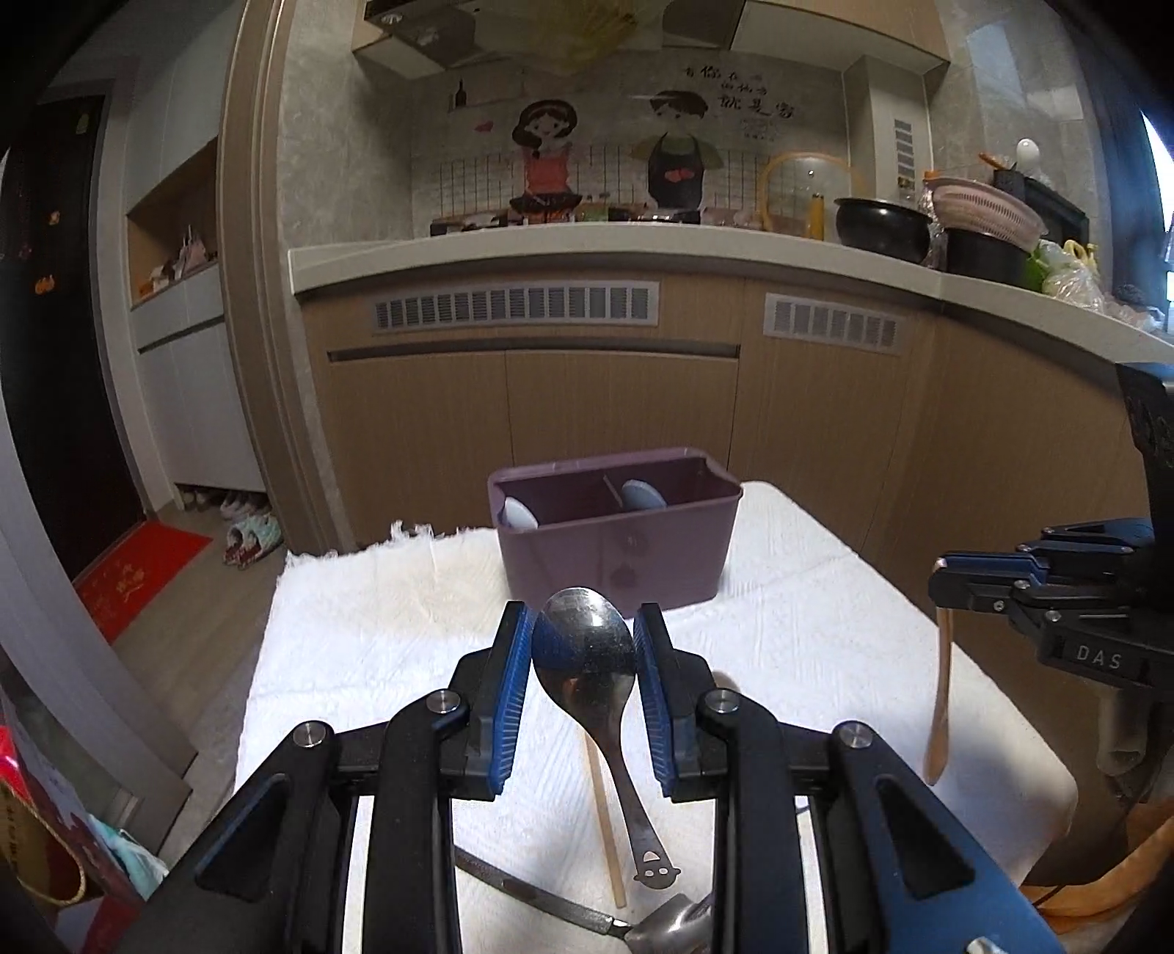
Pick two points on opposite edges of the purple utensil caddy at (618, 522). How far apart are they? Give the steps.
Real size ≈ 13.7 cm
Edges: (610, 455), (630, 617)
Size in the image = sqrt((630 - 610)^2 + (617 - 455)^2) = 163 px
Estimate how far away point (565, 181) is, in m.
1.112
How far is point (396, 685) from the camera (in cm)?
30.0
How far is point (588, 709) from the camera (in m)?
0.118
